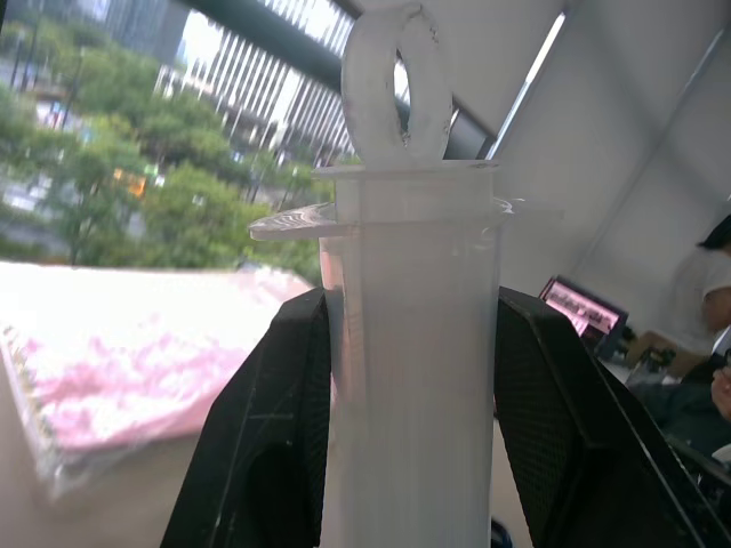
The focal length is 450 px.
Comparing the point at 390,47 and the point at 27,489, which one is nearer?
the point at 390,47

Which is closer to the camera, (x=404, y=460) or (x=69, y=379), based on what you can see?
(x=404, y=460)

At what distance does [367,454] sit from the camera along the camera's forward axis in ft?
0.32

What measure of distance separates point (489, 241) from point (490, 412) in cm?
3.6

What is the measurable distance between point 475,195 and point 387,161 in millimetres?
18

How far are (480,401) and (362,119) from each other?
0.06 m

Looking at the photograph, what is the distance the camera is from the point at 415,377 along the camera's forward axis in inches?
3.61

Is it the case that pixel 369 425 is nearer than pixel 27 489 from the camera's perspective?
Yes

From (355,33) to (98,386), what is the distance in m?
0.40

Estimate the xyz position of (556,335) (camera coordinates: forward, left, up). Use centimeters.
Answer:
(7.3, -3.1, -1.0)

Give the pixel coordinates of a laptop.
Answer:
[583, 314]

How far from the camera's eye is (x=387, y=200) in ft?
0.27

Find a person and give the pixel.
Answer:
[713,297]

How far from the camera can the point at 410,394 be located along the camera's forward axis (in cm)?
9.3

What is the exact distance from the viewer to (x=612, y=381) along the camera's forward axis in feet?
0.21

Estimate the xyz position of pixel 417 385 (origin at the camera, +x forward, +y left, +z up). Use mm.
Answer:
(92, -11, -22)

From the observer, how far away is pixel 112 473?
1.082 feet

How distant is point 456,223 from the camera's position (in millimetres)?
84

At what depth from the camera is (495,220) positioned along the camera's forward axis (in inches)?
3.33
